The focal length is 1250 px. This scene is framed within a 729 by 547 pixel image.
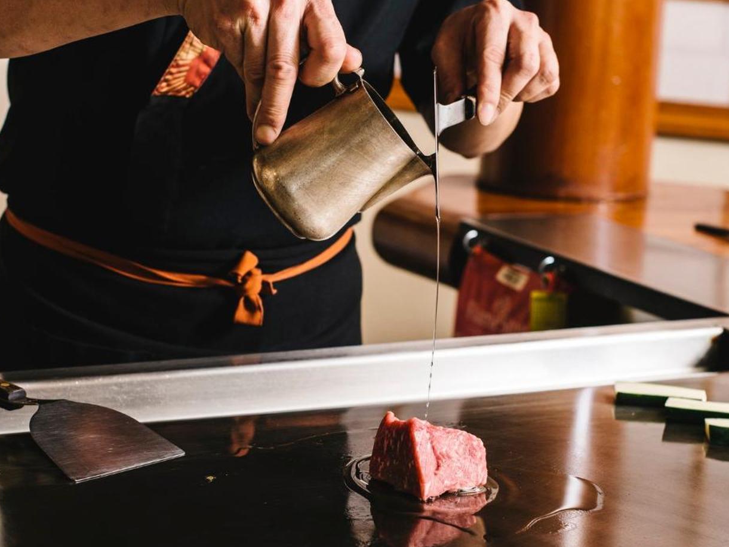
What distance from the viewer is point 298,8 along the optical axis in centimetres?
103

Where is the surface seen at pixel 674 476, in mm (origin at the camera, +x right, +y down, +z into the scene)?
(281, 184, 1126)

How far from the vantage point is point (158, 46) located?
1380 millimetres

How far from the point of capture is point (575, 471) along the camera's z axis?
44.1 inches

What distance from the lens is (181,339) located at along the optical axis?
1.47 meters

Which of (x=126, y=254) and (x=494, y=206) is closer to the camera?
(x=126, y=254)

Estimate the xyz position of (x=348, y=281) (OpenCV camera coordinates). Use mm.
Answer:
(-20, 11, 1616)

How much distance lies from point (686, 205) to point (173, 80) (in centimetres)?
152

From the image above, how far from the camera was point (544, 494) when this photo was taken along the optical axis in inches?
41.9

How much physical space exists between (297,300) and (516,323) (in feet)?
2.02

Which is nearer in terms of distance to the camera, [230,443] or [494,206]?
[230,443]

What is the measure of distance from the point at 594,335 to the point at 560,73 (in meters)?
1.34

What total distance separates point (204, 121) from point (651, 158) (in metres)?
1.62

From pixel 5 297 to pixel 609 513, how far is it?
0.82 m

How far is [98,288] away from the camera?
1444mm

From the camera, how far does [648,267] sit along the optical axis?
1.90m

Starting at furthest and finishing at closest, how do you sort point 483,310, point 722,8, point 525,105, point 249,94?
point 722,8 > point 525,105 > point 483,310 > point 249,94

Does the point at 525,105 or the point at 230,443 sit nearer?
the point at 230,443

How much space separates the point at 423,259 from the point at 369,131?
4.19ft

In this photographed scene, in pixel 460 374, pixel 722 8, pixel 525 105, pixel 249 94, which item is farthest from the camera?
pixel 722 8

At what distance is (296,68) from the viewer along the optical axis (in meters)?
1.04

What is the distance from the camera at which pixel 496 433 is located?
1219 millimetres

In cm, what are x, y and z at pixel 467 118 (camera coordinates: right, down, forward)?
(10, -15, 125)
